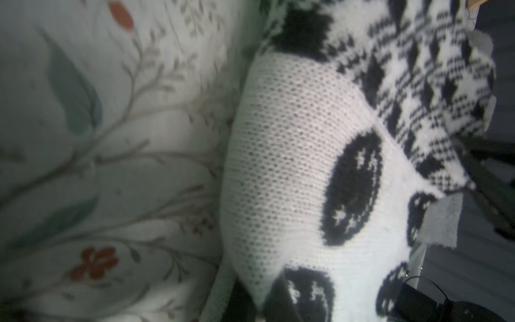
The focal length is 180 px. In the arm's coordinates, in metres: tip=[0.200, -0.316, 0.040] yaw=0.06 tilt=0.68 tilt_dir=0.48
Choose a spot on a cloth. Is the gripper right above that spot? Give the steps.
Cloth: at (371, 78)
Where the gripper would land: (233, 237)
Offset right in the image: about 0.056 m
Offset up in the image: about 0.088 m
Image right, in the arm's axes = (cos(yaw), sin(yaw)) = (cos(0.06), sin(0.06)) = (0.998, 0.060)
Image up, in the arm's axes = (-sin(yaw), cos(yaw)) = (-0.060, 0.998)
Move = offset right * image right + offset up * image up = 0.056 * (0.998, 0.060) + 0.088 * (-0.060, 0.998) = (0.051, 0.091) m
Goal = tip + move = (0.200, -0.316) + (0.051, 0.091) = (0.251, -0.225) m
Length of the move = sqrt(0.051^2 + 0.091^2) = 0.104 m
Lined up (within 0.02 m)? 0.104 >= 0.02, so no
